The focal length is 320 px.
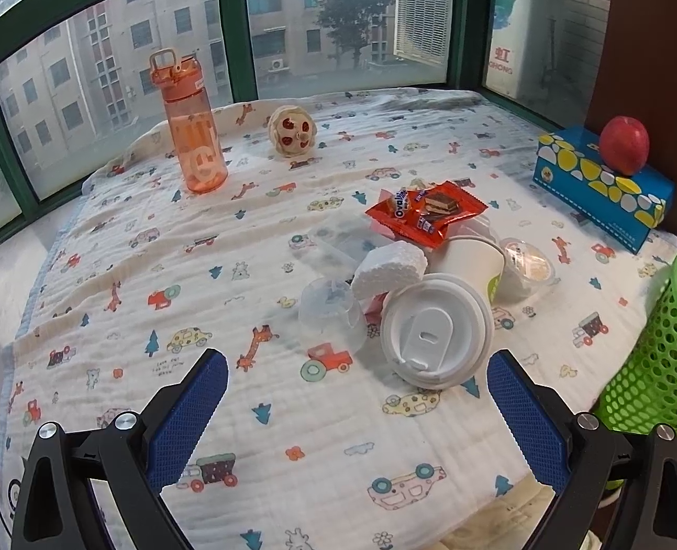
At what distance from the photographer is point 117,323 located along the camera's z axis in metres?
0.313

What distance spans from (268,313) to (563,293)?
318 millimetres

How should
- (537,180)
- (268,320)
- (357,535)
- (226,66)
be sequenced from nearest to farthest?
(357,535) → (268,320) → (537,180) → (226,66)

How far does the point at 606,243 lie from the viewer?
1.100 ft

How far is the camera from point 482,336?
0.223 metres

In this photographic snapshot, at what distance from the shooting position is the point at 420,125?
61.0cm

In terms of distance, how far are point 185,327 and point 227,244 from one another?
0.124m

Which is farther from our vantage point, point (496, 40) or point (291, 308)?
point (496, 40)

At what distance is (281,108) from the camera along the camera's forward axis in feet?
1.688

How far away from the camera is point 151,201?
0.479 metres

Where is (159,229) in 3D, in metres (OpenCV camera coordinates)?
(-0.268, -0.065, 0.425)

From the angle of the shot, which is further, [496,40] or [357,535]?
[496,40]

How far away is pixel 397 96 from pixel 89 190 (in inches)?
30.14

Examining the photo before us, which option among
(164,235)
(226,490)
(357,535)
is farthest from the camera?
(164,235)

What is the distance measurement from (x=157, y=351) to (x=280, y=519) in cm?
20.2

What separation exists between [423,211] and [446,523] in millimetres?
279

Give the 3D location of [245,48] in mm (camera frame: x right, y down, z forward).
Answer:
(-206, -474, 541)

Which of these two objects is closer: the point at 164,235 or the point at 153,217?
the point at 164,235

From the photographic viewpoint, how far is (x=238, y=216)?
1.404 feet

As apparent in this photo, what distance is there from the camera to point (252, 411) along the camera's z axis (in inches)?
9.69

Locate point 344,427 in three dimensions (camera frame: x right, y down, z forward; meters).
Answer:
(0.004, 0.119, 0.233)

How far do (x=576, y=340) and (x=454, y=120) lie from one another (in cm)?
56.8

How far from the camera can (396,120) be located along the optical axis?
63.4 centimetres
